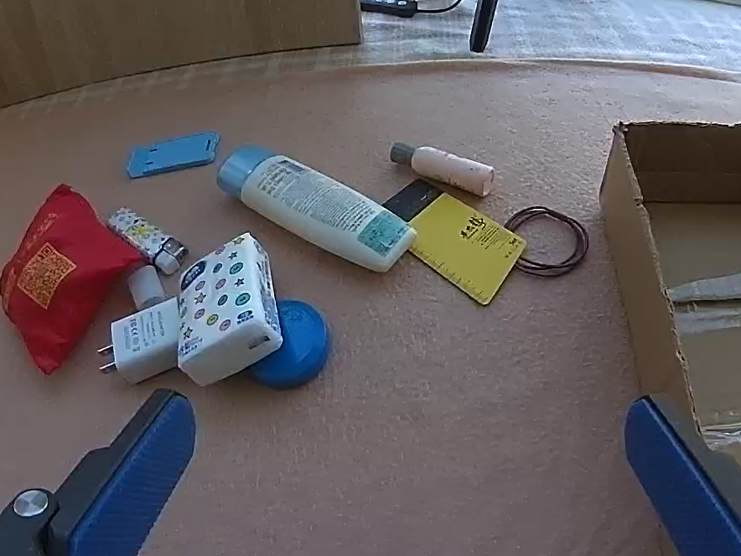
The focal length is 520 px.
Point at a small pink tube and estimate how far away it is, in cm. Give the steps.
Position in the image: (447, 167)
Edge pixels: (389, 150), (495, 185)
Size in the image = sqrt((495 - 389)**2 + (185 - 150)**2) = 112 px
Physical size ~ 7.7 cm
Depth = focal length * physical size / size in the image = 520 * 7.7 / 112 = 35.8 cm
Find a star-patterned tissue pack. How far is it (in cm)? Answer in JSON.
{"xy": [229, 305], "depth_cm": 24.7}
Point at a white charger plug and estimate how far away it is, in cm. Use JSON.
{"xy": [145, 335], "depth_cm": 26.2}
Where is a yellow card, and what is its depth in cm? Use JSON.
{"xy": [472, 246], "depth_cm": 30.7}
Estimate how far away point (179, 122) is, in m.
0.424
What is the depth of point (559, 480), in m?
0.220
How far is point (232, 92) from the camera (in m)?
0.442
